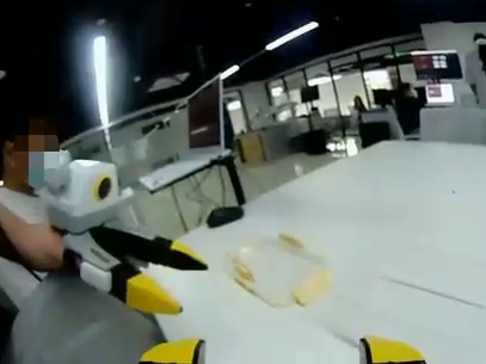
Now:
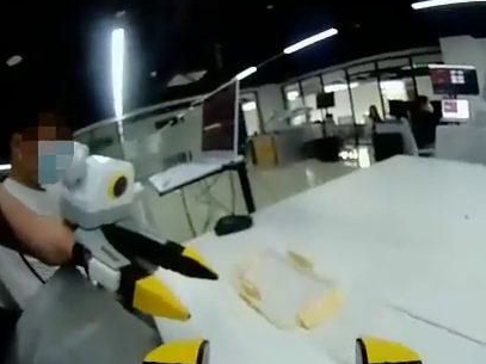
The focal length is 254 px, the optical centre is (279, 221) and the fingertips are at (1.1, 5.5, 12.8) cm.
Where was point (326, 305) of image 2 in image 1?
[320, 281]
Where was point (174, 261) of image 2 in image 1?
[164, 257]
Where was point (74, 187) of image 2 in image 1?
[59, 193]
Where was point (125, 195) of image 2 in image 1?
[111, 196]
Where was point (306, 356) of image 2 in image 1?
[301, 332]
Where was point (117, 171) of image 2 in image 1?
[101, 173]
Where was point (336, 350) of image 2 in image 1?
[333, 323]
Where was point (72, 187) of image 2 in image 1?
[56, 194]
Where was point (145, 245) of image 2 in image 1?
[134, 243]
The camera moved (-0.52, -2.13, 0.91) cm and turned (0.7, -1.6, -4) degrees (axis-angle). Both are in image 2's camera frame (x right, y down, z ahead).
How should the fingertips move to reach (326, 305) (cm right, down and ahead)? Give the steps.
In image 1: (320, 281)
Lens distortion: too large to triangulate
Depth by eye ≈ 32.3 cm
Right of the camera ≈ 6.3 cm
Down from the camera ≈ 11.3 cm
From the fingertips = (right, down, depth) − fingertips = (6.3, 11.3, 32.3) − (1.1, 5.5, 12.8) = (5.2, 5.8, 19.5) cm
If I closed now, would that point be between the fingertips? no
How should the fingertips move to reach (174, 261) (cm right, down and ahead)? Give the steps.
In image 1: (164, 257)
Lens distortion: too large to triangulate
Depth by eye ≈ 25.2 cm
Right of the camera ≈ -11.1 cm
Down from the camera ≈ 4.3 cm
From the fingertips = (right, down, depth) − fingertips = (-11.1, 4.3, 25.2) − (1.1, 5.5, 12.8) = (-12.2, -1.2, 12.4) cm
If I closed now, would that point be between the fingertips? no
